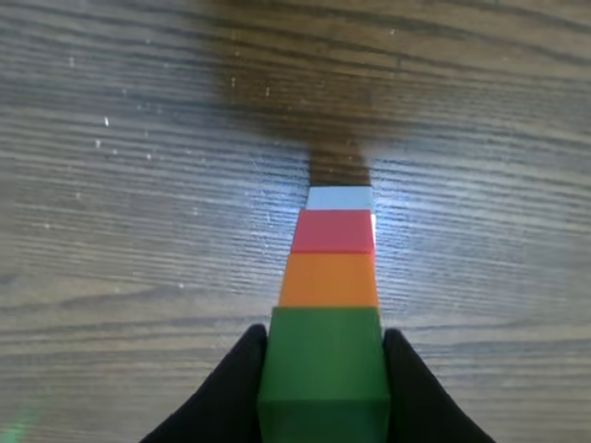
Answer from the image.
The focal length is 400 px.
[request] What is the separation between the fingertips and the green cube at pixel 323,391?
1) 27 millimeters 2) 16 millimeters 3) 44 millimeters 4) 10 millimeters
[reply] 1
